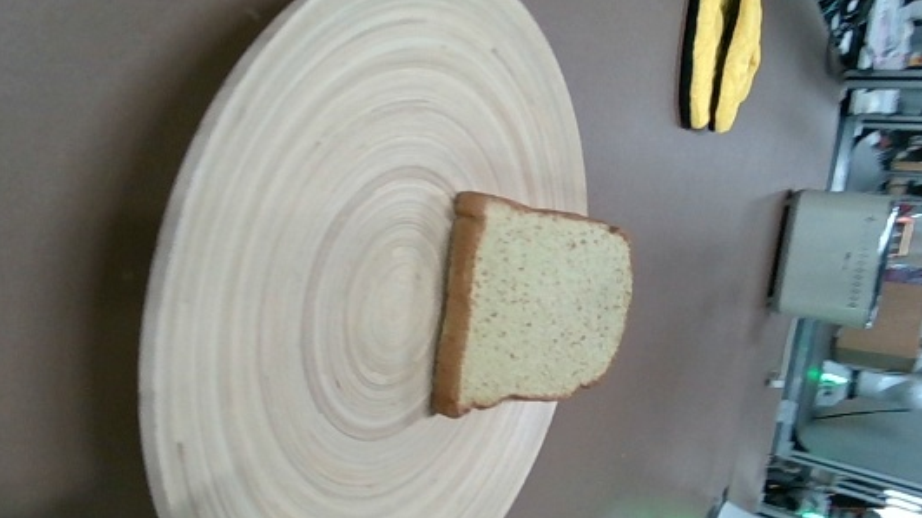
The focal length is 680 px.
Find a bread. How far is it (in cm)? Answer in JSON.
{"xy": [540, 277], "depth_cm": 37.1}
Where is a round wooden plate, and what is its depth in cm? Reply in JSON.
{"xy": [329, 503], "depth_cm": 29.6}
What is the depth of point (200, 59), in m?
0.23
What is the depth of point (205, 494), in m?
0.22
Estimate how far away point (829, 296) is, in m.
1.25
